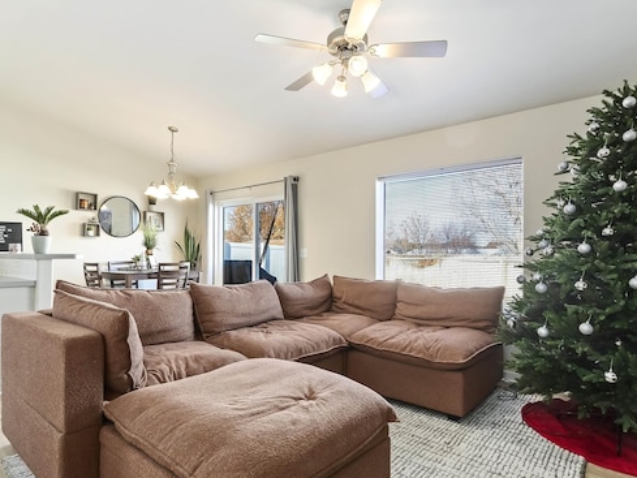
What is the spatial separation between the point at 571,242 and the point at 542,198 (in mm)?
994

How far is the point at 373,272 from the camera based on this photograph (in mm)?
4410

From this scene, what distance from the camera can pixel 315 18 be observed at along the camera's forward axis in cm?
259

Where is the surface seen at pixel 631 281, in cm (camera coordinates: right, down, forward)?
(166, 23, 210)

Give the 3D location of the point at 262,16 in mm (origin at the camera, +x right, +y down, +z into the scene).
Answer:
(-399, -1565, 2671)

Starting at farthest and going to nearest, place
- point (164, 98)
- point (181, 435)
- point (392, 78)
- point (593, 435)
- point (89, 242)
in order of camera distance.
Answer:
point (89, 242) > point (164, 98) > point (392, 78) > point (593, 435) > point (181, 435)

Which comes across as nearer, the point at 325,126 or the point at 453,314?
the point at 453,314

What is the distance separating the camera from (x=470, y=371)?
269cm

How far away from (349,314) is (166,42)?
9.76 feet

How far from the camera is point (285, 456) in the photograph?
47.4 inches

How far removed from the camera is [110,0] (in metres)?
2.74

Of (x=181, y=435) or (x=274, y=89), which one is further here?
(x=274, y=89)

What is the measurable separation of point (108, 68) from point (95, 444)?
3439mm

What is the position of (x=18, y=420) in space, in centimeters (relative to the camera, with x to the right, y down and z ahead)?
(-157, 95, 190)

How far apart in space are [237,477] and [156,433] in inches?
17.2

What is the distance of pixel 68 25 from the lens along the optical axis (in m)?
3.08

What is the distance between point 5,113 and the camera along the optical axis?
459 cm

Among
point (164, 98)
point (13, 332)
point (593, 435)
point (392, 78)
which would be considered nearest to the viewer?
point (13, 332)

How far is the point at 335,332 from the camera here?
125 inches

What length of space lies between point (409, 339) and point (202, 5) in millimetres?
2869

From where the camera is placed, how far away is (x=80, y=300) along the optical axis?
6.38ft

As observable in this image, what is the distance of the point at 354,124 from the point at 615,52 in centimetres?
214

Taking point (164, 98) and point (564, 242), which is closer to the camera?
point (564, 242)
